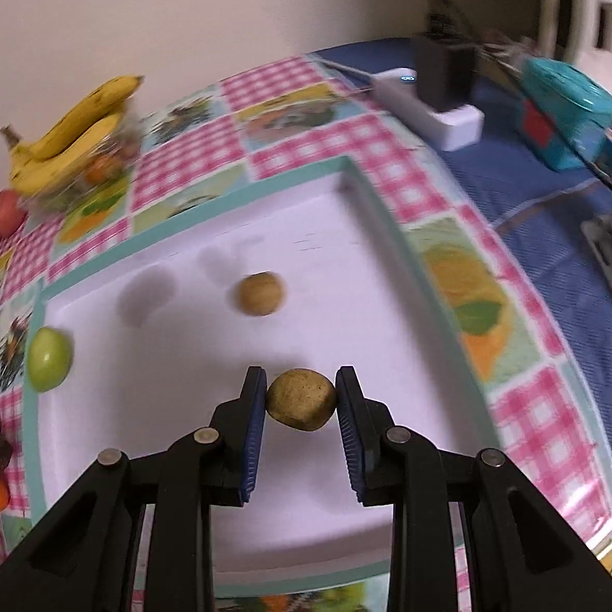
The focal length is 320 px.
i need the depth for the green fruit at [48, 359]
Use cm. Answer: 17.6 centimetres
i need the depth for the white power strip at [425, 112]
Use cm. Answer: 22.0 centimetres
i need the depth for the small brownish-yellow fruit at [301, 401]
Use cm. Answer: 10.6 centimetres
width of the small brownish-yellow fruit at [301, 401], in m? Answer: 0.025 metres
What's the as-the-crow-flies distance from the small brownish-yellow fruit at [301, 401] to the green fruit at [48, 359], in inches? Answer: 7.7 inches
